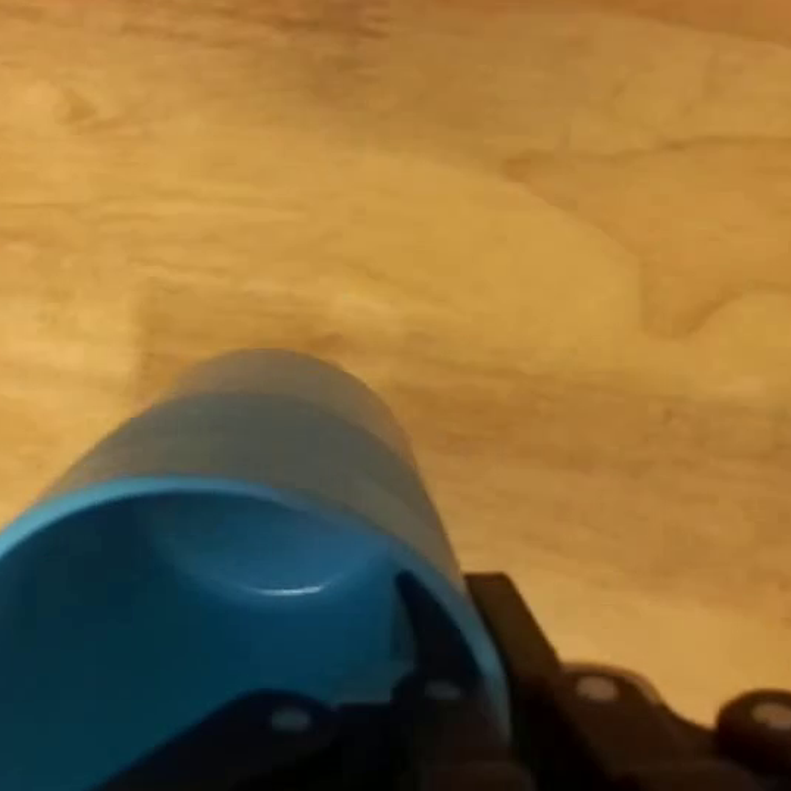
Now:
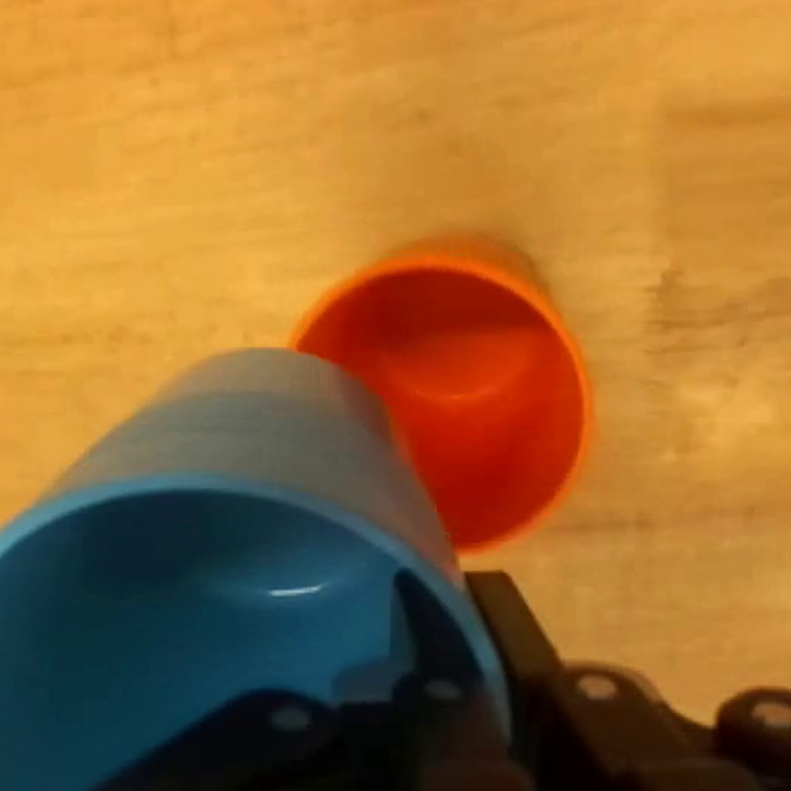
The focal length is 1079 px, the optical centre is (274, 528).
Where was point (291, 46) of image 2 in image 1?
out of view
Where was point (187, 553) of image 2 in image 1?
moved
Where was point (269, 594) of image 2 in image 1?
moved
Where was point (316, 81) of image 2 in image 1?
out of view
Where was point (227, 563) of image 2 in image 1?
moved
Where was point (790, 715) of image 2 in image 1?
on the gripper
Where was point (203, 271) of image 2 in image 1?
out of view
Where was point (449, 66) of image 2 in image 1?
out of view
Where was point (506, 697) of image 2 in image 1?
on the gripper
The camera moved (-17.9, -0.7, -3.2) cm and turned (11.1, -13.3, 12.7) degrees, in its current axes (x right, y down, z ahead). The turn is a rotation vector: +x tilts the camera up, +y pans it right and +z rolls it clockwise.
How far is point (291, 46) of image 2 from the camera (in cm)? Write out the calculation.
In image 1: out of view, so can't triangulate
Estimated depth ~ 31.0 cm
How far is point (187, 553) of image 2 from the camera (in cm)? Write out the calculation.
In image 1: it moved, so can't triangulate
Estimated depth ~ 21.7 cm
